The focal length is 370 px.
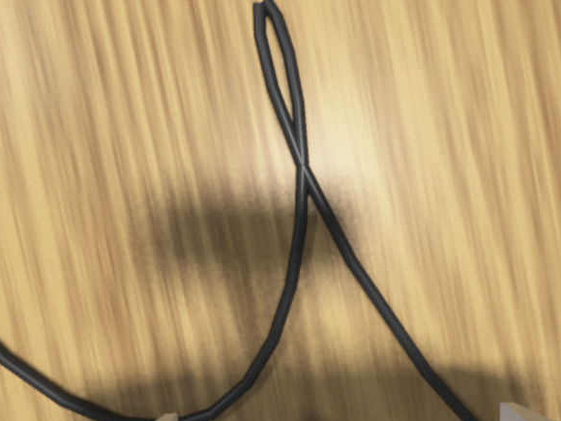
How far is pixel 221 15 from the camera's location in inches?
5.12

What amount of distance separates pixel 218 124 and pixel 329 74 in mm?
42

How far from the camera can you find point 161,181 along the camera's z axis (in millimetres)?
132

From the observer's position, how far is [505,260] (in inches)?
5.10

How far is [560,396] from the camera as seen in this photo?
130mm

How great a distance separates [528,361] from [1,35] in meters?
0.217

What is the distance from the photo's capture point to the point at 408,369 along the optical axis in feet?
0.431

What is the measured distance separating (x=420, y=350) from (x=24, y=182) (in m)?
0.152

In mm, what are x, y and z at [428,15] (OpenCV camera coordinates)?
(50, -66, 128)

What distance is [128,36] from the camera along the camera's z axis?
0.131m

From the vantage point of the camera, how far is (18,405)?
13.6cm

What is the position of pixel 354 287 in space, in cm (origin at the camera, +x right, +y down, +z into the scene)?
(2.6, 2.7, 13.1)

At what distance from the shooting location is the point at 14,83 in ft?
0.435

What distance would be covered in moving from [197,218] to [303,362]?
6.3 cm

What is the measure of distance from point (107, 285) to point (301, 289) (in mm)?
69

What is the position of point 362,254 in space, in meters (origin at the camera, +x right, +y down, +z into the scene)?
(0.029, 0.015, 0.131)

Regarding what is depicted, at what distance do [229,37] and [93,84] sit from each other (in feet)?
0.165

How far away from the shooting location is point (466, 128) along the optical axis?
12.9 centimetres
